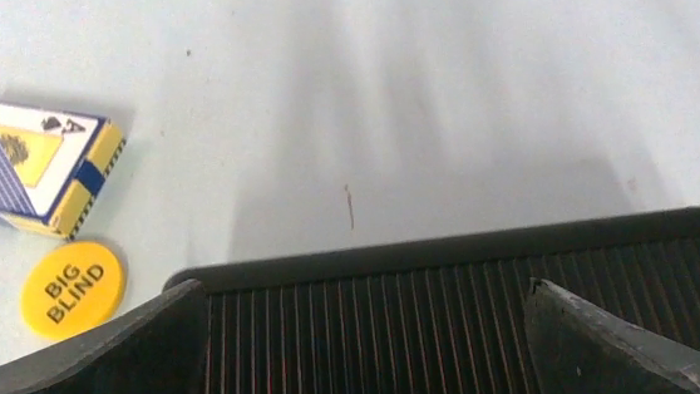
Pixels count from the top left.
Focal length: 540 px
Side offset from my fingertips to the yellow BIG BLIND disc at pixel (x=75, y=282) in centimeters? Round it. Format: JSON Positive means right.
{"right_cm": -14}
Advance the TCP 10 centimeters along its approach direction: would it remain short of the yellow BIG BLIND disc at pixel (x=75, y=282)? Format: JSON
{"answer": false}
